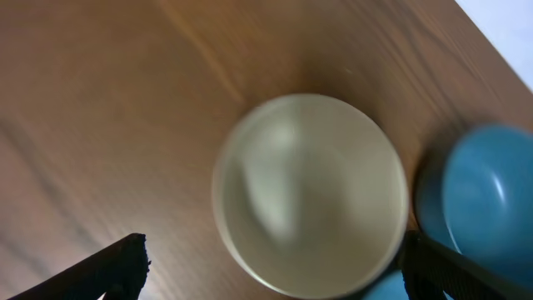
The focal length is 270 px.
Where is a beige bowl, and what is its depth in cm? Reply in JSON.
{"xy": [311, 199], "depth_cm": 29.0}
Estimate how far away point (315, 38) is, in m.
0.327
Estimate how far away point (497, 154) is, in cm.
32.0
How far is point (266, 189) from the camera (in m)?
0.281
